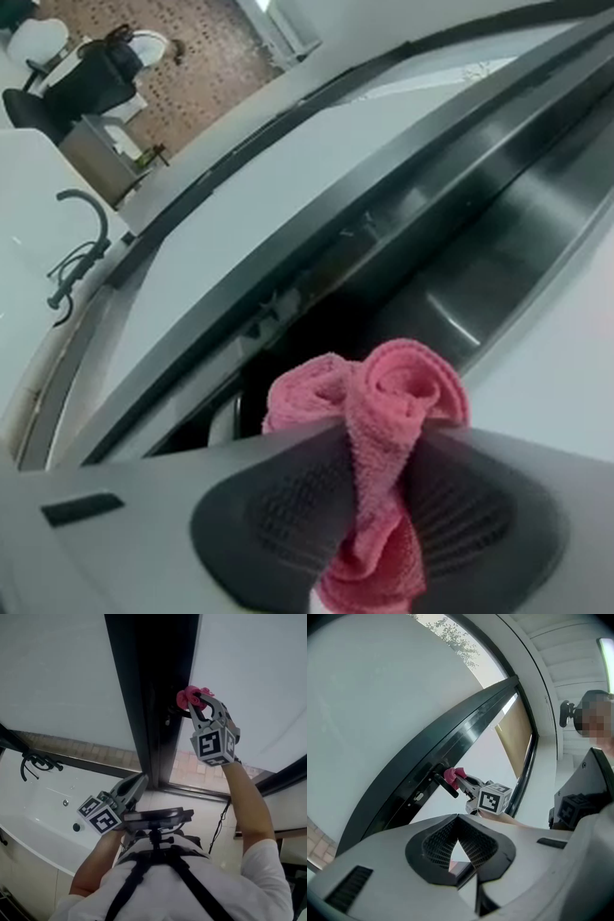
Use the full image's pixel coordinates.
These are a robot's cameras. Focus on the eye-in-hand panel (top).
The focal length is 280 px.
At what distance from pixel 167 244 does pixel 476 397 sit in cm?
150.3

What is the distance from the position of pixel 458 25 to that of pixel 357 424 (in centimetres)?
188.8

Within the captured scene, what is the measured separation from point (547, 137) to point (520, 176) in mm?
49

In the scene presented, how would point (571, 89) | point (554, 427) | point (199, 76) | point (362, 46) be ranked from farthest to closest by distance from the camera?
point (199, 76)
point (362, 46)
point (571, 89)
point (554, 427)

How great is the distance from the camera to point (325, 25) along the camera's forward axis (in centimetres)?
191.3

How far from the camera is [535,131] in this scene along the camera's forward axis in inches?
5.92

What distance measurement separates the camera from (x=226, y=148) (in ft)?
7.199

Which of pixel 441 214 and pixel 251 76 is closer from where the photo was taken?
pixel 441 214

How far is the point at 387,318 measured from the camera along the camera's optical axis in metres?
0.178

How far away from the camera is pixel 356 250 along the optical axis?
0.181m

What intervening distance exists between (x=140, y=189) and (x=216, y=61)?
6.145 feet

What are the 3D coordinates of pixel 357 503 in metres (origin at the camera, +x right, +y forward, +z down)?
(0.017, 0.109, 0.083)

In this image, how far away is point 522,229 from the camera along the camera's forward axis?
5.71 inches

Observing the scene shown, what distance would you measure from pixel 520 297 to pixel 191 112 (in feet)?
12.782

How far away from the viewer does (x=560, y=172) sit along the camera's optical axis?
14.3 centimetres

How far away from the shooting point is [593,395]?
0.296 ft

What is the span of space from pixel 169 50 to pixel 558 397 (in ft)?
13.652

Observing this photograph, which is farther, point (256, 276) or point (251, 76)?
point (251, 76)

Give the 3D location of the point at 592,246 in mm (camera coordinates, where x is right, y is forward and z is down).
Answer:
(172, 116, -34)

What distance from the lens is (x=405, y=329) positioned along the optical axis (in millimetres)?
166

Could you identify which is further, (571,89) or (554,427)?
(571,89)

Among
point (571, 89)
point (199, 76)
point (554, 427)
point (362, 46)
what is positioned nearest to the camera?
point (554, 427)

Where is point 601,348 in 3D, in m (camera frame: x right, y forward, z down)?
(0.145, 0.095, 0.026)
